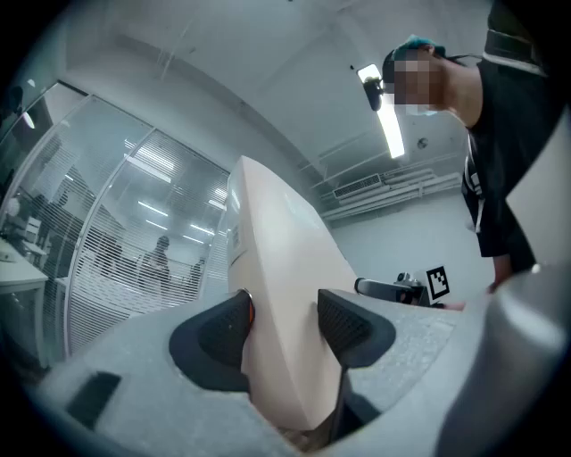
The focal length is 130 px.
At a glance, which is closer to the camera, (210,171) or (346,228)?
(210,171)

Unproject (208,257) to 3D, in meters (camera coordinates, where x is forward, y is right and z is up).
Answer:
(1.117, -0.702, -0.291)

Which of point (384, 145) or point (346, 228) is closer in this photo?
point (384, 145)

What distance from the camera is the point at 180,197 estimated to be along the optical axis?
1032 millimetres

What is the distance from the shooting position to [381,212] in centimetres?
246.7

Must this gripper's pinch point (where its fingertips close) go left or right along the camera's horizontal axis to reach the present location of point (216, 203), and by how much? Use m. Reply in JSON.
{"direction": "left", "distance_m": 0.716}

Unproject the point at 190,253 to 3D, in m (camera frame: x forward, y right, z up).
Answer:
(1.015, -0.820, -0.245)

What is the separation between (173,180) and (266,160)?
1.367 meters

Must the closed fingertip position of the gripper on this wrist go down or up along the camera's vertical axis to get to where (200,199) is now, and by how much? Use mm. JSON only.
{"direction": "up", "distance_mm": 308}

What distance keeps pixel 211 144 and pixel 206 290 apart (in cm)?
156.8

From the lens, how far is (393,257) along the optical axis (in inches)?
78.85

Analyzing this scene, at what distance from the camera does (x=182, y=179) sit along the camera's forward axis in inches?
41.75

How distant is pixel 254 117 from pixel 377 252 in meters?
3.194

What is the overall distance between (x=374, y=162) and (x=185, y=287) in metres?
3.309

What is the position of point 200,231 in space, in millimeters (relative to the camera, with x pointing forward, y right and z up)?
(1120, -780, -55)

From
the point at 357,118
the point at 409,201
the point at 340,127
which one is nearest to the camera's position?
the point at 357,118

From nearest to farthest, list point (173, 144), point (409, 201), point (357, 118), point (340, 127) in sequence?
point (173, 144) < point (357, 118) < point (340, 127) < point (409, 201)

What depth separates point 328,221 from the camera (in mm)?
3118

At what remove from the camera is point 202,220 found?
115.8cm

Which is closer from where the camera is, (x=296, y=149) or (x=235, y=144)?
(x=235, y=144)

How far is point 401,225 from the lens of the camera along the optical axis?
2104 millimetres

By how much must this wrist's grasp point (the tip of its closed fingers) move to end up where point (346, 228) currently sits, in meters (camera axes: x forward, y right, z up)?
(2.772, 1.374, 0.000)

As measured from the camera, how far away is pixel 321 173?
2.493 metres

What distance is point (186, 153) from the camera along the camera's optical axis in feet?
3.628

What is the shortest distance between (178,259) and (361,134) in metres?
2.851

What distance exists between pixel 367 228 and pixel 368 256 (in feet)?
1.926

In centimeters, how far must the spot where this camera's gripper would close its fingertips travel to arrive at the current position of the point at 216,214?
136.3
